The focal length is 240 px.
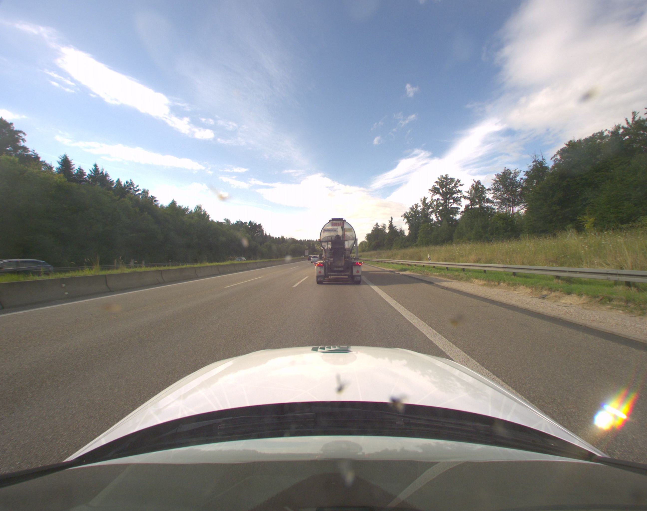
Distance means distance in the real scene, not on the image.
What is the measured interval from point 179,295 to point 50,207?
115ft

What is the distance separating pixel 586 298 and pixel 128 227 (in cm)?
4917

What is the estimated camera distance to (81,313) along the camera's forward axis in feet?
22.2

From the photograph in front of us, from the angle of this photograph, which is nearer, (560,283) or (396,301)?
(396,301)

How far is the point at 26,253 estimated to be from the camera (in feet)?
83.9

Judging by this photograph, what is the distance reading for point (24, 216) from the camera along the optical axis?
25.7m

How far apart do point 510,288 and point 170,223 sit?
5324 centimetres

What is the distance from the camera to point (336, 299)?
27.1ft

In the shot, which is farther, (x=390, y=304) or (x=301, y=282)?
(x=301, y=282)

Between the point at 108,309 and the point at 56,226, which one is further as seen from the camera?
the point at 56,226

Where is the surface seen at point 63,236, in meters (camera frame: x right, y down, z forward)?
(-32.57, -2.09, 29.83)

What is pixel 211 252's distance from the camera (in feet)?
209

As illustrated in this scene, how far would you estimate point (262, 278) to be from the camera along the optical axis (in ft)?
56.1

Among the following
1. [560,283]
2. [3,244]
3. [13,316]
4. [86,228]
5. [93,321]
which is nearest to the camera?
[93,321]

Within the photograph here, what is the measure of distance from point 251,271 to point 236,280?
10.0 m

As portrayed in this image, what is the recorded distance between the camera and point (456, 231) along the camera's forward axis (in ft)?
239

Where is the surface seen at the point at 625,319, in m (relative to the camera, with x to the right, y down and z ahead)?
(6.41, 1.40, 5.22)

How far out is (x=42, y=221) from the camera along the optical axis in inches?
1024

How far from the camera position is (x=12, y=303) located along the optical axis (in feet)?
25.5

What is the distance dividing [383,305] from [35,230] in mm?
38946

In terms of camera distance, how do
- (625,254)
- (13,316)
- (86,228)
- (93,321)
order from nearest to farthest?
1. (93,321)
2. (13,316)
3. (625,254)
4. (86,228)

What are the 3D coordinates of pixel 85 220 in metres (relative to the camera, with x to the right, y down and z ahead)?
(-31.13, -4.24, 31.11)

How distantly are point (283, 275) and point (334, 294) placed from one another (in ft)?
35.5
